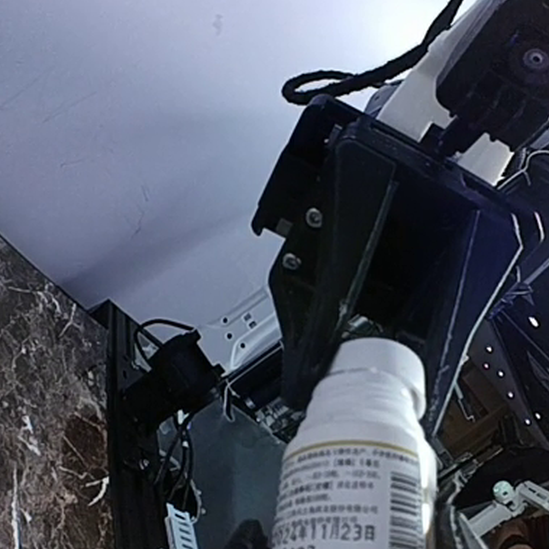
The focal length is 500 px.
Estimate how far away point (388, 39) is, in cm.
67.9
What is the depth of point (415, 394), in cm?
11.1
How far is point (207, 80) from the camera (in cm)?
62.0
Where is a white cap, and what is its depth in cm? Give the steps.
Location: (380, 355)
Opposite edges: (340, 346), (424, 388)
Size in the image = √((424 - 340)² + (388 - 346)²) = 94 px
Physical size ≈ 2.2 cm
Depth = focal length × physical size / size in the image = 500 × 2.2 / 94 = 11.7 cm
